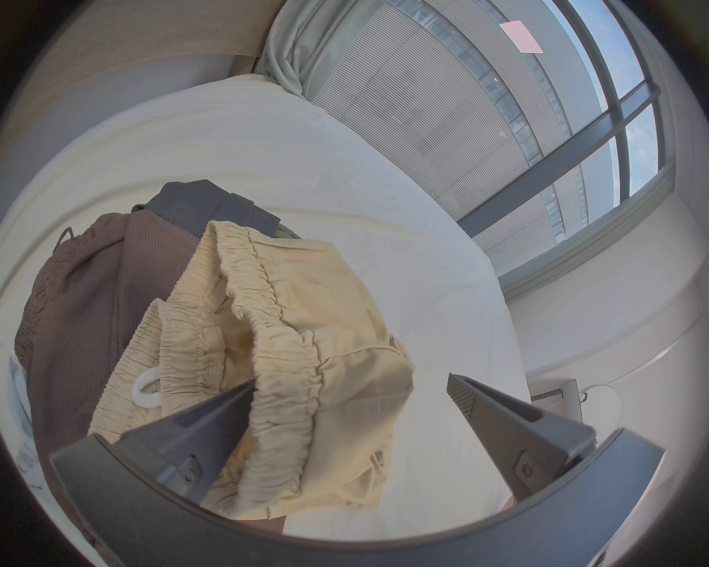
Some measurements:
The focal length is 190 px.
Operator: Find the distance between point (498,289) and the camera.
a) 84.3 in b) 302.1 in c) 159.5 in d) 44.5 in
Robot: d) 44.5 in
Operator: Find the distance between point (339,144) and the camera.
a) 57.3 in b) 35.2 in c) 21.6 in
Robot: c) 21.6 in
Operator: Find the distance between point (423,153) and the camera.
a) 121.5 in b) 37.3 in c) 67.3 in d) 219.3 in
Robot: b) 37.3 in
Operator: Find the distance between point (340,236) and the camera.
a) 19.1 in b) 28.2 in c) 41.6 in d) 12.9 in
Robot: d) 12.9 in
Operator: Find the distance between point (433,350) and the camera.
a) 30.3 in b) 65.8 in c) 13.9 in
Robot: c) 13.9 in
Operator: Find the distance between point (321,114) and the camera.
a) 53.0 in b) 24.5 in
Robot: b) 24.5 in
